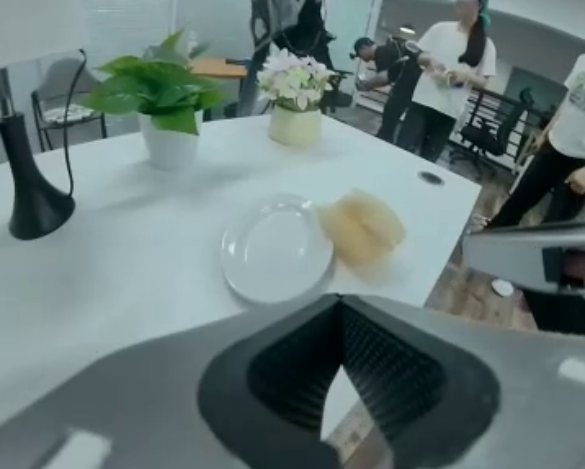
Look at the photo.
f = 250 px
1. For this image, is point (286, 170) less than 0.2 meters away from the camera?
no
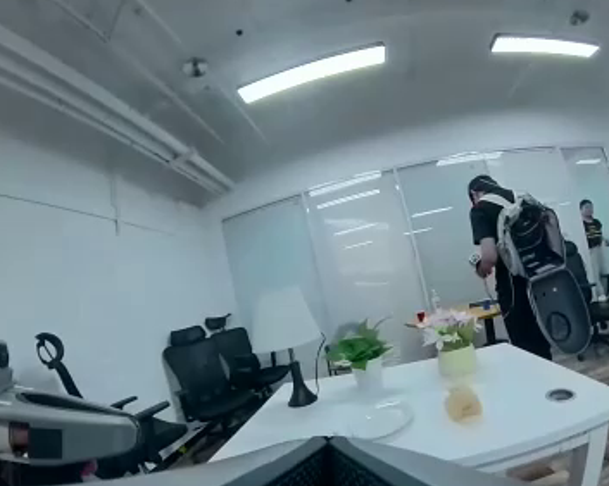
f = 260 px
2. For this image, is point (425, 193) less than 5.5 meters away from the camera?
yes
